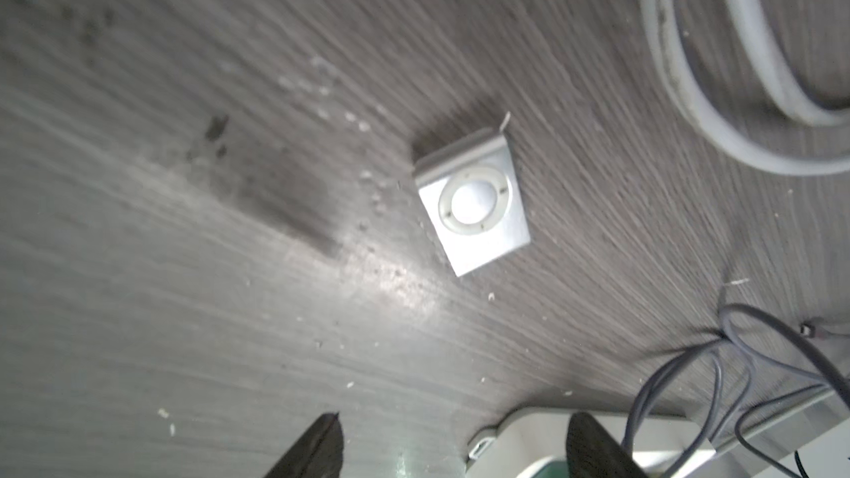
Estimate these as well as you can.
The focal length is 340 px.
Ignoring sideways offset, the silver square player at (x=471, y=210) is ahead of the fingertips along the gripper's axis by 3.2 centimetres.
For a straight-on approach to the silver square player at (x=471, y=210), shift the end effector 0.7 centimetres right and 5.1 centimetres up.
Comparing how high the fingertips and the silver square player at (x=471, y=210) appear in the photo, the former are lower.
